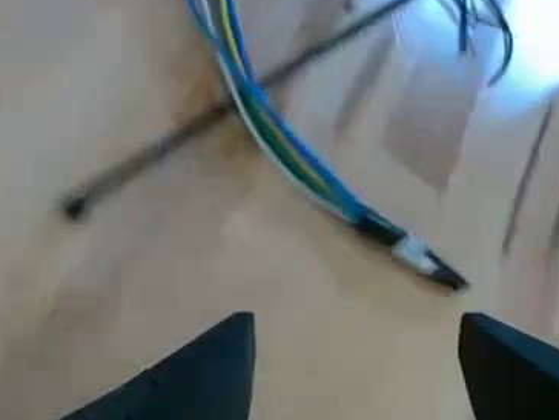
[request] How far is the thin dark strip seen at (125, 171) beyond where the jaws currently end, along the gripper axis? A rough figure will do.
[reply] 11 cm.
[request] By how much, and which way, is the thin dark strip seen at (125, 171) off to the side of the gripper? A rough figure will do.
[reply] Left by 8 cm.
